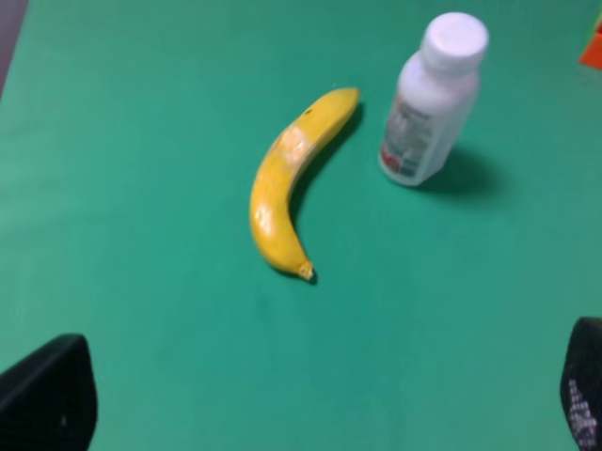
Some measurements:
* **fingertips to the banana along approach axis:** 36 centimetres
